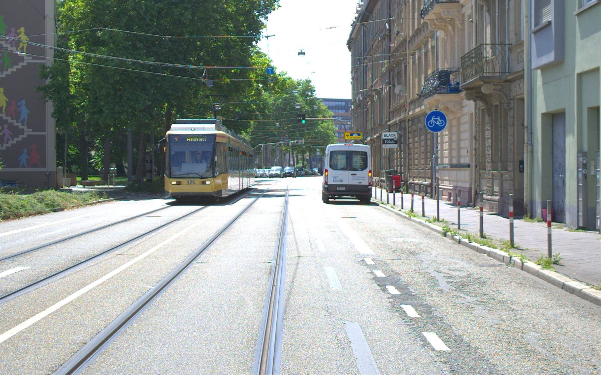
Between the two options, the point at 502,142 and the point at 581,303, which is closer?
the point at 581,303

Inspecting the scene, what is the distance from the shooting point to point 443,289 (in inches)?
552

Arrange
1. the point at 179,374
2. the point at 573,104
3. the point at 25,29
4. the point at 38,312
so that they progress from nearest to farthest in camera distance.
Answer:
1. the point at 179,374
2. the point at 38,312
3. the point at 573,104
4. the point at 25,29

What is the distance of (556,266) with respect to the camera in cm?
1559

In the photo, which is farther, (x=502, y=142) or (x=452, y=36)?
(x=452, y=36)

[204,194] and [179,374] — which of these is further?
[204,194]

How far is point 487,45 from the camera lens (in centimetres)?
3716

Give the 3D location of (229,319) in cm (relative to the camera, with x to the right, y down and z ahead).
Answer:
(-71, 137, 1092)

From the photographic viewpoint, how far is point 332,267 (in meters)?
16.5

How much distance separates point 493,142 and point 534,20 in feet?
27.2

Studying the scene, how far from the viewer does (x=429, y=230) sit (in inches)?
1051

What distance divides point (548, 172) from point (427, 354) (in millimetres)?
19888

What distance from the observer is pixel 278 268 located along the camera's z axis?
16.3 meters

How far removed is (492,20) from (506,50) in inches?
102

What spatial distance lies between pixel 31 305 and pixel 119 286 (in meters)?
2.00

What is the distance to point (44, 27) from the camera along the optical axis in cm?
6309

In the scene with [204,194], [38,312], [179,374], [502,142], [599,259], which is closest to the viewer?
[179,374]

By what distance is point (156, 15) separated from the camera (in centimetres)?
5713

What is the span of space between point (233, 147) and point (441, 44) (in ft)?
36.7

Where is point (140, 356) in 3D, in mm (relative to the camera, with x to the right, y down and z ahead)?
(-1294, 1407, 8768)

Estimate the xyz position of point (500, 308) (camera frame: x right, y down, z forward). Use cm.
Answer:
(228, 141, 1211)

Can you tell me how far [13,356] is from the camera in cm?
852

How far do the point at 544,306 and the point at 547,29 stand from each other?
1557 cm
